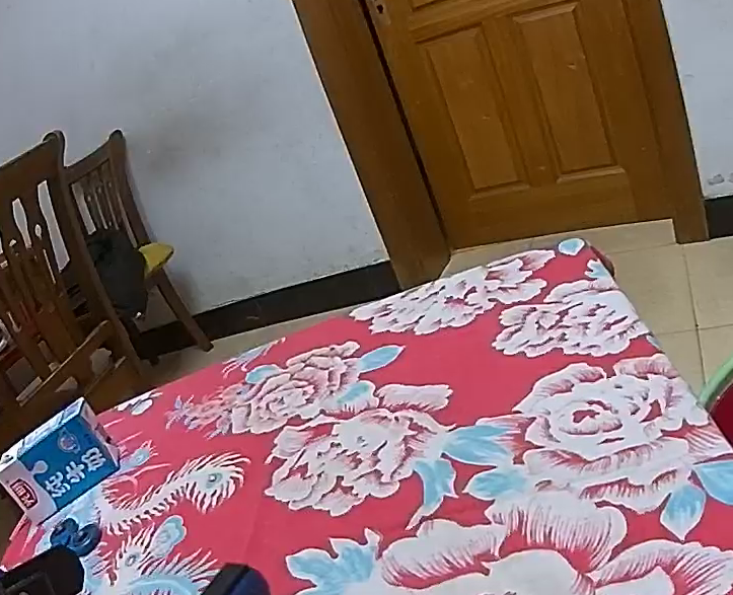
- I'd like the distance from the camera to point column 137, row 429. Use m.
= 0.569
- How far back is point column 264, row 226 relative to point column 621, row 202, as seen by the camera? Use m.
= 0.291
- Please report the distance between the lens and point column 707, row 473. Use m.
= 0.237
- what's the real distance point column 621, row 202 to point column 237, row 283
Use m.
= 1.393
- Distance to point column 237, row 283 exceeds distance to point column 11, row 331 by how much? Use m.
= 1.209
